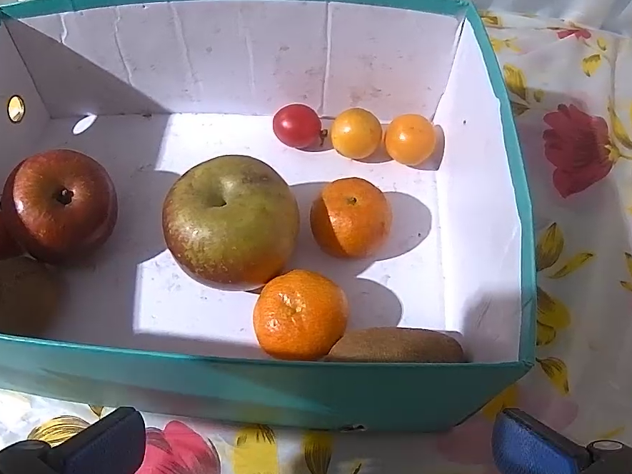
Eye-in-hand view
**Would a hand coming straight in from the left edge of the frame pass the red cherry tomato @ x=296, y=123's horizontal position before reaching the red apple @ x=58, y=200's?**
No

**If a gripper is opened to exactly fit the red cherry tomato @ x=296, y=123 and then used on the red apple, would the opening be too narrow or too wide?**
Too narrow

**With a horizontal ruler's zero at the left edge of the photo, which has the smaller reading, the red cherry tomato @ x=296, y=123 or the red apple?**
The red apple

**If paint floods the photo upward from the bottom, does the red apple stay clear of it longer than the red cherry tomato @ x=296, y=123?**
No

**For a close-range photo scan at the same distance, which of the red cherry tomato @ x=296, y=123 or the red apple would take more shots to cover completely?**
The red apple

